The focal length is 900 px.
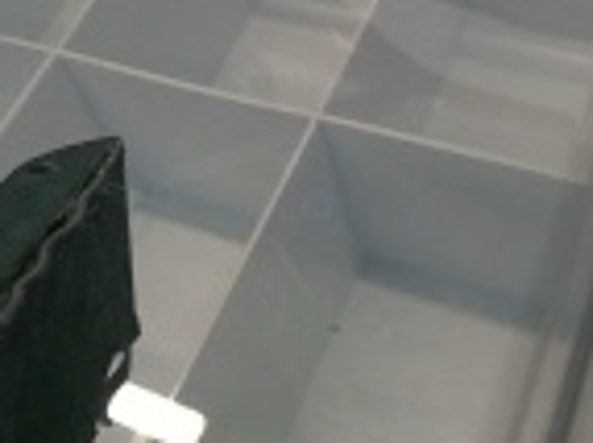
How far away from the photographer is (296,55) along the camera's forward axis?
0.796 ft

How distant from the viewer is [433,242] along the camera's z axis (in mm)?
186

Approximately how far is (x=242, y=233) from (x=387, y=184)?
55 millimetres

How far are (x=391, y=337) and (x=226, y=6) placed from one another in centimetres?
9.8

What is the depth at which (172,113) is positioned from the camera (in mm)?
188

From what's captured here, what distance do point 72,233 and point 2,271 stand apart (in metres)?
0.010

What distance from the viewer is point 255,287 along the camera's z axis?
157 mm

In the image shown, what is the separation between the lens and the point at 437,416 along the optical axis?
18.8 cm

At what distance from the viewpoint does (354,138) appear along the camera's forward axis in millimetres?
163

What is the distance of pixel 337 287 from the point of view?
0.637ft

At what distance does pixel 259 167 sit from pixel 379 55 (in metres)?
0.034

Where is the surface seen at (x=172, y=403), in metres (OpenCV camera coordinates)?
(-0.019, 0.028, 0.144)

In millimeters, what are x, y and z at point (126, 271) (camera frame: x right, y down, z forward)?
(-18, 5, 96)

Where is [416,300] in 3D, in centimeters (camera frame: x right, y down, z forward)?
(2.7, 1.7, 20.1)

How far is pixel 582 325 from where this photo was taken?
0.111 meters

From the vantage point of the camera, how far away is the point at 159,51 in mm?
217

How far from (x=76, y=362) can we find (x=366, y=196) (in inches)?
4.02
